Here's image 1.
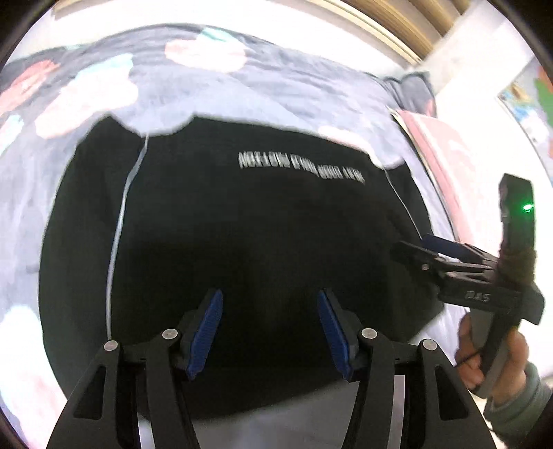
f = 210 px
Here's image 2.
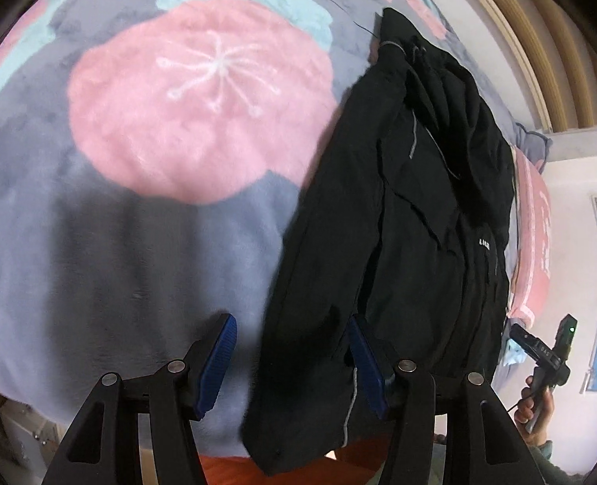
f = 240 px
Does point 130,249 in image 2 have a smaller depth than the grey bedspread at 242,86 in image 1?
Yes.
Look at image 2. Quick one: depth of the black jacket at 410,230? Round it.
0.19 m.
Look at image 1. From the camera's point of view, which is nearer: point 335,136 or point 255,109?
Point 255,109.
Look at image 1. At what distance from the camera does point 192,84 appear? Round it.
0.33 m.
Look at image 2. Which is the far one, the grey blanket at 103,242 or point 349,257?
Point 349,257.
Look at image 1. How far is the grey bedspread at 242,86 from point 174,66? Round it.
0.17 m.
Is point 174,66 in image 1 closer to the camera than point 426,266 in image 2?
No.
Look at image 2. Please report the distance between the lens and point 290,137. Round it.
0.15 m.
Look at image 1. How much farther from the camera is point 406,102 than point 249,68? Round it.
0.20 m.
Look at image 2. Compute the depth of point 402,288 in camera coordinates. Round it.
0.18 m.
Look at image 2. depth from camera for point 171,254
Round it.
0.10 m.
